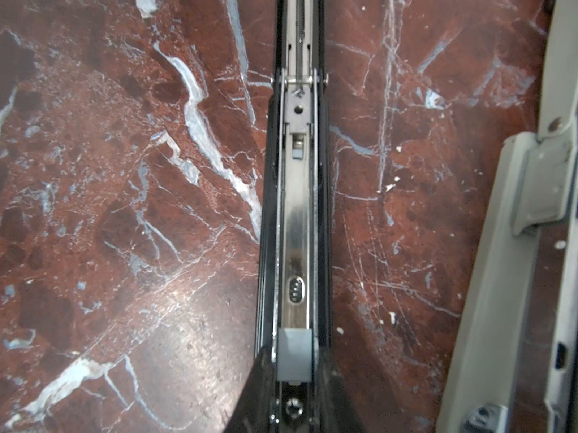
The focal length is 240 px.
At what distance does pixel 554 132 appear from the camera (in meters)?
0.11

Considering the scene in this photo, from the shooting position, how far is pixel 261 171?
131 mm

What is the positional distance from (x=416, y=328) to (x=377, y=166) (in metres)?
0.08

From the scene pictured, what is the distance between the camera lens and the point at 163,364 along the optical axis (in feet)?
0.39

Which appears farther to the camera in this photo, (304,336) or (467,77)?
(467,77)

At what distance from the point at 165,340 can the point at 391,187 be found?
13.4 centimetres

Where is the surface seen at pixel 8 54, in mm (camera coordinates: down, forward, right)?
(-92, 150, -170)

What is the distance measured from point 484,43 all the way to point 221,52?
150 mm

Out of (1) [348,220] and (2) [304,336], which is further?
(1) [348,220]

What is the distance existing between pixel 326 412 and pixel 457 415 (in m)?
0.08

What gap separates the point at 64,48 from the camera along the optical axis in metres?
0.15

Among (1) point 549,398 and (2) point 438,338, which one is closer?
(1) point 549,398

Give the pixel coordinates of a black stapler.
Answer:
(297, 209)

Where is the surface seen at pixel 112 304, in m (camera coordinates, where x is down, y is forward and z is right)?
(0.042, 0.124, -0.089)

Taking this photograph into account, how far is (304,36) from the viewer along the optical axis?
0.12 m

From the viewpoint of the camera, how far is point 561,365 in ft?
0.29

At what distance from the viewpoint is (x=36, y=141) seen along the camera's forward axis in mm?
140

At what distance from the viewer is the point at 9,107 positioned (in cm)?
14.5
